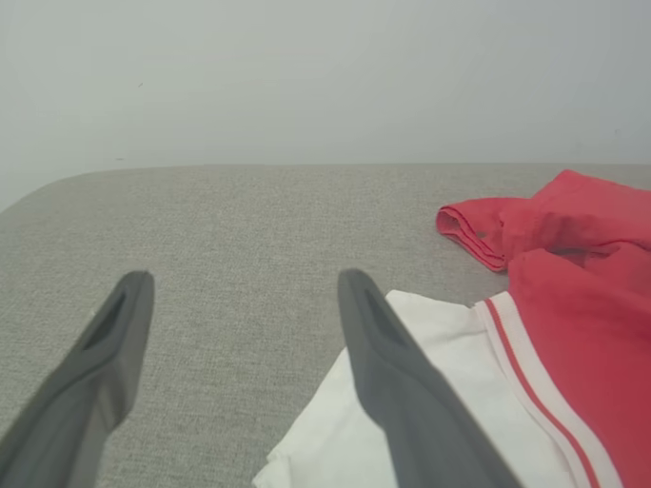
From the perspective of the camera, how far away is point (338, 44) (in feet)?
1.94

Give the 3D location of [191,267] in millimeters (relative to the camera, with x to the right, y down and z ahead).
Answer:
(-92, 16, 311)

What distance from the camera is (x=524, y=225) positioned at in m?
0.29

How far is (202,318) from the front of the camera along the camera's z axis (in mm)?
268

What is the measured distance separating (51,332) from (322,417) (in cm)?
17.3

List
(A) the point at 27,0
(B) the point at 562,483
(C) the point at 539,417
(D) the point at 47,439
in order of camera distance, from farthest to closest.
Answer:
(A) the point at 27,0
(C) the point at 539,417
(B) the point at 562,483
(D) the point at 47,439

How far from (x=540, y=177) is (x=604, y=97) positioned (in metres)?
0.27

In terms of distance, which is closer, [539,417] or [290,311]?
[539,417]

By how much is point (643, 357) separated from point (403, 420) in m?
0.20

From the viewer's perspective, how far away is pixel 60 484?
2.27 inches

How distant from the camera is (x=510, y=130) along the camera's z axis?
640 millimetres

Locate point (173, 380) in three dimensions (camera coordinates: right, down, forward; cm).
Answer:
(-7.8, 7.0, 23.0)

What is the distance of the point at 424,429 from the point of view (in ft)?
0.23

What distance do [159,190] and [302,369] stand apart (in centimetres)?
27.3

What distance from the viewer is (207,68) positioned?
0.61 metres

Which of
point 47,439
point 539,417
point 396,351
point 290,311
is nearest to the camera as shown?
point 47,439

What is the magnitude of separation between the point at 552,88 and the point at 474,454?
0.64 meters

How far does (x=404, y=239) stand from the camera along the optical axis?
335mm

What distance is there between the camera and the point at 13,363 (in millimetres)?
240

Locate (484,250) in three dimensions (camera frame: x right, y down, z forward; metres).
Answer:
(0.099, 0.004, 0.312)

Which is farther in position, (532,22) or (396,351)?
(532,22)

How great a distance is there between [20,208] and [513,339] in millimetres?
441

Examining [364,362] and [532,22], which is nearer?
[364,362]
